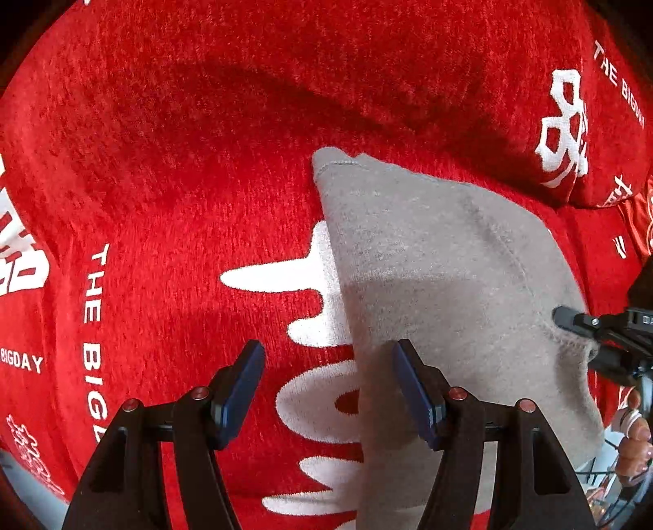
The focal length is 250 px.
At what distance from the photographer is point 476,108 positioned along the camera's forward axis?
0.557ft

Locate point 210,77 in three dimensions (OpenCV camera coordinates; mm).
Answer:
(-93, -157, 136)

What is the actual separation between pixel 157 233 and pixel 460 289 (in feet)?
0.951

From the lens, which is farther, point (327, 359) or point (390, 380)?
point (327, 359)

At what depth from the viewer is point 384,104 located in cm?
18.3

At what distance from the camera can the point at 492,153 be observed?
221 millimetres

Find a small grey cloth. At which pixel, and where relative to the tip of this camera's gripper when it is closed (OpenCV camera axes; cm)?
(441, 277), offset (7.6, -3.3, 2.4)

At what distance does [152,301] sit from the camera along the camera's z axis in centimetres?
20.2

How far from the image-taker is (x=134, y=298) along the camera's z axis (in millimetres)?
202

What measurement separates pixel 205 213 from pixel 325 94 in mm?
166

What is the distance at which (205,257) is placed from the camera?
0.722 feet

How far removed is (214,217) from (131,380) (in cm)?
19.1

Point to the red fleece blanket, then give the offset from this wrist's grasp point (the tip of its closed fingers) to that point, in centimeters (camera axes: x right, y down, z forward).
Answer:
[184, 163], offset (-14.5, -14.8, 7.5)

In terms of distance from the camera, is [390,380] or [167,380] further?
[167,380]

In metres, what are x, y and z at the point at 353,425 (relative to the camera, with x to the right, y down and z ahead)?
(0.021, 0.122, 0.175)

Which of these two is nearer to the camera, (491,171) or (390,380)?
(390,380)

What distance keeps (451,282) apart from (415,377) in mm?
91

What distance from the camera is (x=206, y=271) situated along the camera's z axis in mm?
215

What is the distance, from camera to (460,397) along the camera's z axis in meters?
0.068
